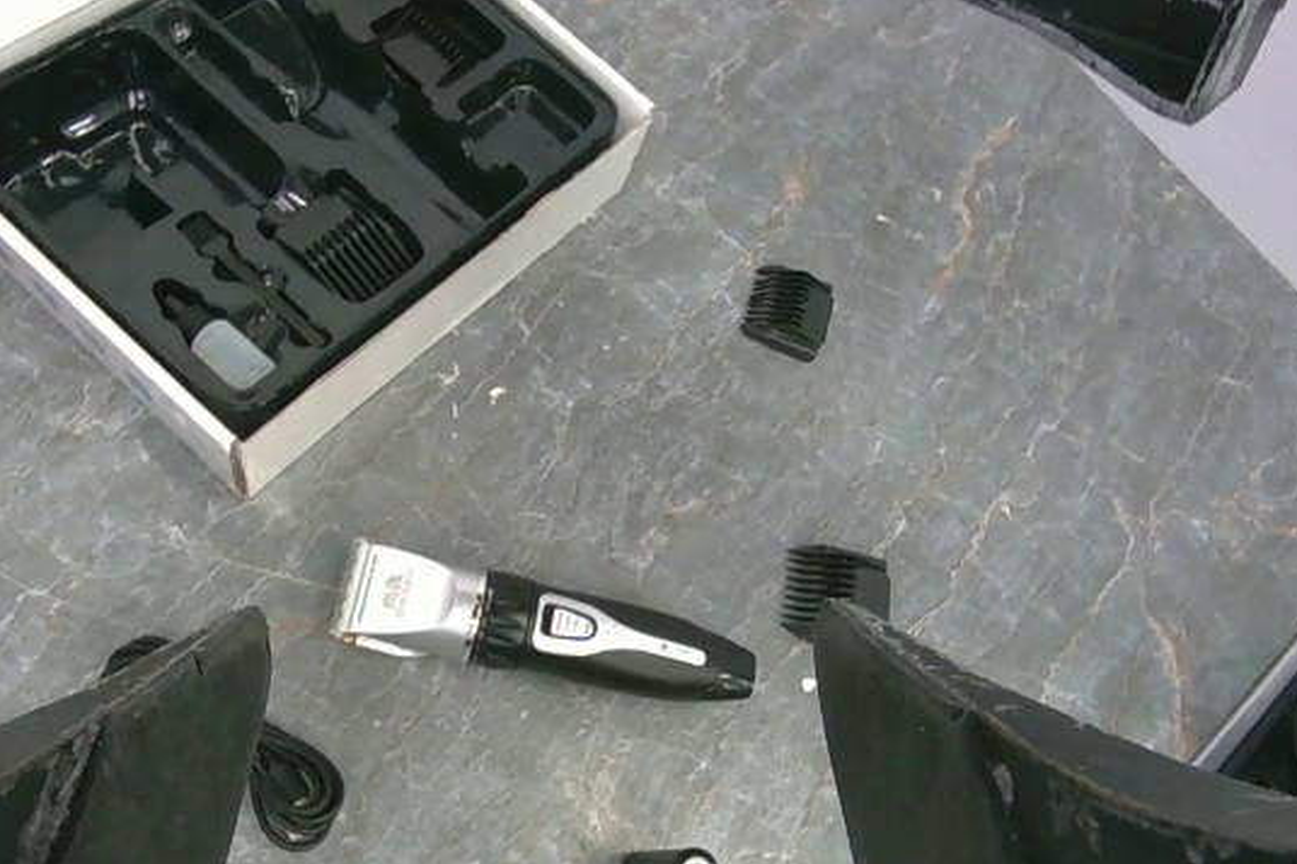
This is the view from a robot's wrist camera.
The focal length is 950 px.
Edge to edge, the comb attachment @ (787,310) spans 4 cm.
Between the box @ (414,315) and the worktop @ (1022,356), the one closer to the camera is the box.
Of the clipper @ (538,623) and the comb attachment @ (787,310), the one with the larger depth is the comb attachment.
